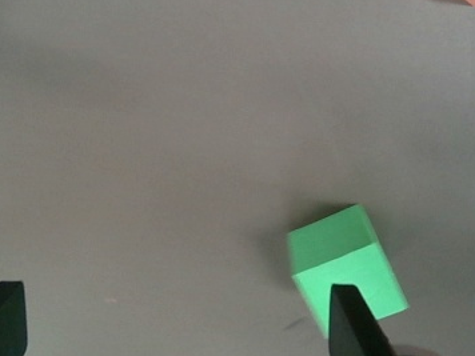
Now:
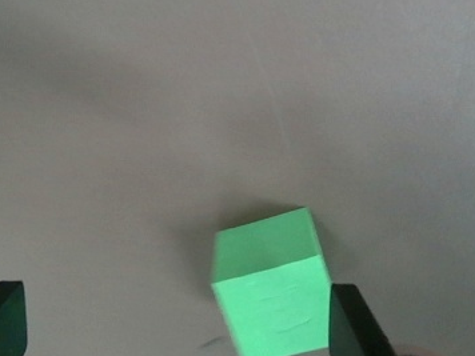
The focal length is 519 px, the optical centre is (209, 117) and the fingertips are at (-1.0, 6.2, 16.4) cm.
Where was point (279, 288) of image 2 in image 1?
[346, 273]
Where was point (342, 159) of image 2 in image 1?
[383, 161]
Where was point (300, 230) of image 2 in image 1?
[357, 223]
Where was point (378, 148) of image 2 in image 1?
[412, 149]
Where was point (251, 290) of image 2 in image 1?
[324, 276]
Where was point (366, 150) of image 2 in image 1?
[402, 151]
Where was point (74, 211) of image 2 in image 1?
[166, 228]
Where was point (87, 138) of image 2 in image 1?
[170, 167]
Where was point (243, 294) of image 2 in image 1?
[318, 280]
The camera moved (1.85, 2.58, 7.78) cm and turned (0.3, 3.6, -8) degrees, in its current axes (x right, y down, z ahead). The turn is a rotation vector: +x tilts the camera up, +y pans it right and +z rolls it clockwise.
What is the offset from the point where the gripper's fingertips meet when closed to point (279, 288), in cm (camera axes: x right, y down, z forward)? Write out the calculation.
In image 1: (346, 273)
Lens distortion: small, but the shift is too small to rely on once the turn is undone
Estimated depth: about 28.8 cm
Right of the camera = (x - centre x) * depth / focal length = (279 - 209) * 28.8 / 519 = 3.9 cm
Down from the camera = (y - centre y) * depth / focal length = (288 - 117) * 28.8 / 519 = 9.5 cm
From the fingertips = (right, down, depth) - fingertips = (3.9, 9.5, 28.8) - (-1.0, 6.2, 16.4) = (4.9, 3.3, 12.4) cm
Would closing now pinch that exact spot? no
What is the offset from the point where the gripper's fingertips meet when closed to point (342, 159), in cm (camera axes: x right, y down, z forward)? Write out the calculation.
In image 1: (383, 161)
Lens distortion: small
With the camera's turn undone = (383, 161) rotated by (-0.3, -3.6, 8) degrees = (340, 184)
Disparity in y = 184 - 159 = 25 px
Pixels from centre = 184 - 117 = 67 px
Depth = (focal length * move down - pixels from centre * move ahead) / disparity = (519 * 2.58 - 67 * 7.78) / 25 = (1339.02 - 521.26) / 25 = 817.76 / 25 = 32.7 cm
Right of the camera = (x - centre x) * depth / focal length = (342 - 209) * 32.7 / 519 = 8.4 cm
Down from the camera = (y - centre y) * depth / focal length = (159 - 117) * 32.7 / 519 = 2.6 cm
From the fingertips = (right, down, depth) - fingertips = (8.4, 2.6, 32.7) - (-1.0, 6.2, 16.4) = (9.4, -3.6, 16.3) cm
Would closing now pinch that exact spot? no
